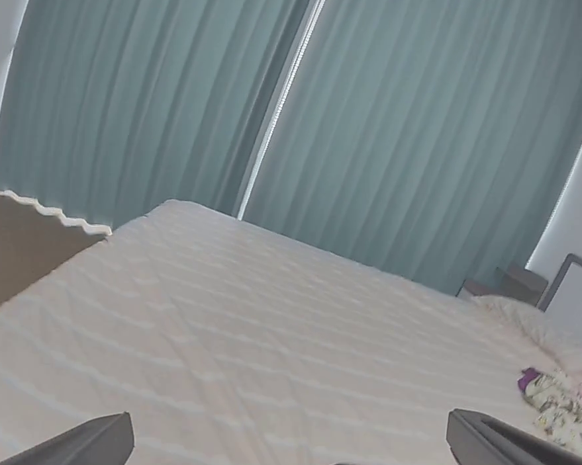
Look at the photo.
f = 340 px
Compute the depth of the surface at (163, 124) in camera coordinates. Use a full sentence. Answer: Looking through the camera, the surface at (163, 124) is about 1.69 m away.
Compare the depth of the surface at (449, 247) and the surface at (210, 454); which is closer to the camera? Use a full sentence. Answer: Between the surface at (449, 247) and the surface at (210, 454), the one closer to the camera is the surface at (210, 454).
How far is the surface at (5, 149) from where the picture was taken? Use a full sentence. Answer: The surface at (5, 149) lies at roughly 1.65 m from the camera.
